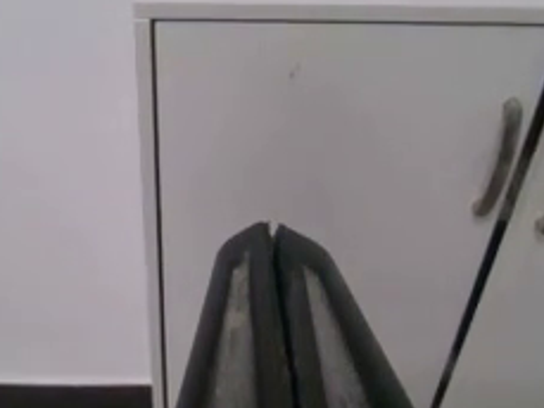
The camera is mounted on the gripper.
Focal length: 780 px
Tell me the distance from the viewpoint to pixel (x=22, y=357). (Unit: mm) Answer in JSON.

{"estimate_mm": 1030}

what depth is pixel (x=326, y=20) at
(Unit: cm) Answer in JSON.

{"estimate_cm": 45.7}

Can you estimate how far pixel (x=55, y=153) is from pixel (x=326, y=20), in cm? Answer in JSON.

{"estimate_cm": 45.3}

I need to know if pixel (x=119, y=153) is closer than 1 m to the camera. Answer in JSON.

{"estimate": true}

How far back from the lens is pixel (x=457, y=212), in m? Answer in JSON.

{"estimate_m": 0.563}

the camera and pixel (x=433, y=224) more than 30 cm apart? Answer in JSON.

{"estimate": true}

